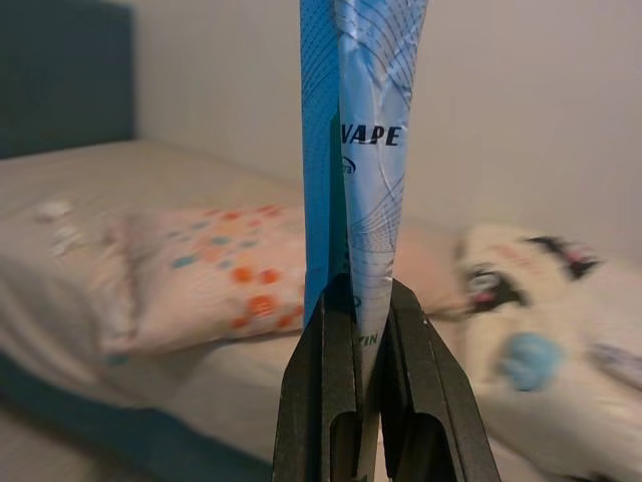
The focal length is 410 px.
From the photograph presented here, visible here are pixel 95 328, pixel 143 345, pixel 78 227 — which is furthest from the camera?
pixel 78 227

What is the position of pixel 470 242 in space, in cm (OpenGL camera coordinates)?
(40.2, -1.9, -109.9)

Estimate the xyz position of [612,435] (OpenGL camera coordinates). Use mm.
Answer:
(336, -230, -472)

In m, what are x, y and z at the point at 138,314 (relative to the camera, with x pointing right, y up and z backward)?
(-0.261, -0.114, -0.585)

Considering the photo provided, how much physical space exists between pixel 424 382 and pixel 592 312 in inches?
37.35

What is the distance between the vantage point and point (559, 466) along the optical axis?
51.9 cm

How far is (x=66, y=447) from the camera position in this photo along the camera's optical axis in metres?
0.92

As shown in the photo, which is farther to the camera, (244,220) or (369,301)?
(244,220)

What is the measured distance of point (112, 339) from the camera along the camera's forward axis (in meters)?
0.62

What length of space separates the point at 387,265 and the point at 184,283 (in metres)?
0.57

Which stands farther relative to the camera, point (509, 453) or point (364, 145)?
point (509, 453)

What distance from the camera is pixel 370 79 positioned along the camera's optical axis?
0.211 feet

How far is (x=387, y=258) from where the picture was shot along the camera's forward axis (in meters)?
0.07

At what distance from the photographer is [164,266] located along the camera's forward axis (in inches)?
24.86

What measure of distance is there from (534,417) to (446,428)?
557 millimetres

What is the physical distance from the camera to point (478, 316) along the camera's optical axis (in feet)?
2.54

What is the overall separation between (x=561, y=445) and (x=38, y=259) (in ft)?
2.93

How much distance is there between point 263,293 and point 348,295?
22.38 inches

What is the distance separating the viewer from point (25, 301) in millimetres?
749

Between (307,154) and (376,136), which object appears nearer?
(376,136)

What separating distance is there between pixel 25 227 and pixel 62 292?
0.25m

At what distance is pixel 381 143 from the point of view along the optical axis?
0.07 m

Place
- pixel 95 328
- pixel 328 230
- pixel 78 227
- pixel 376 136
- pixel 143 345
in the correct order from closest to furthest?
pixel 376 136 < pixel 328 230 < pixel 143 345 < pixel 95 328 < pixel 78 227
